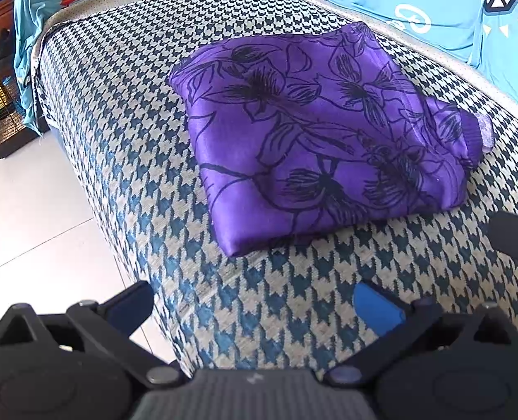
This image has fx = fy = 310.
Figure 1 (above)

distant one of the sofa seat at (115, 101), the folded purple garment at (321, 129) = the sofa seat
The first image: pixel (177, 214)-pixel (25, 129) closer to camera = pixel (177, 214)
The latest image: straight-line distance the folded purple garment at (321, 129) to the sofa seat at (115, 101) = 26.0 cm
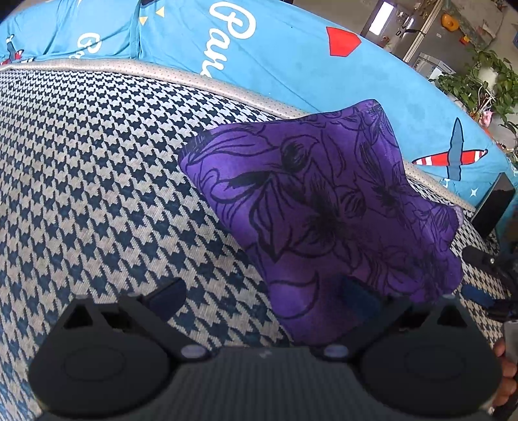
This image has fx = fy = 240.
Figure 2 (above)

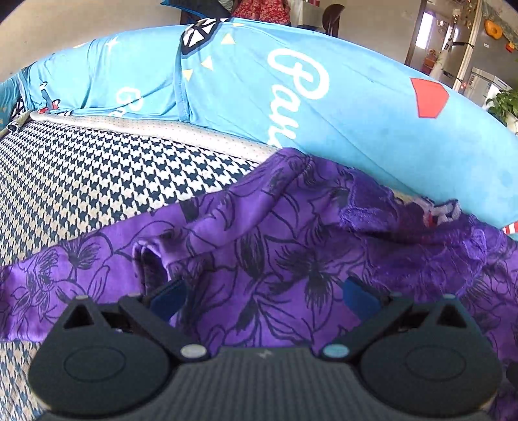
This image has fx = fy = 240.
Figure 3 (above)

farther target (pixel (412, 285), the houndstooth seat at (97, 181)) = the houndstooth seat at (97, 181)
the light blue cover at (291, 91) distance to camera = 27.3 cm
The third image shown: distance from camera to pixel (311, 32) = 24.5 cm
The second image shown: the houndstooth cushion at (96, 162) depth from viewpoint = 20.0 cm
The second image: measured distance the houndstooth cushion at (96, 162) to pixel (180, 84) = 19.2 cm
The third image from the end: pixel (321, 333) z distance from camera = 18.8 cm
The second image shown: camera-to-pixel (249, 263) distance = 19.8 cm
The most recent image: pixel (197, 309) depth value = 16.4 cm
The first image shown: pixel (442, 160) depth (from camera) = 23.8 cm
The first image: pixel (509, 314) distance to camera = 18.8 cm
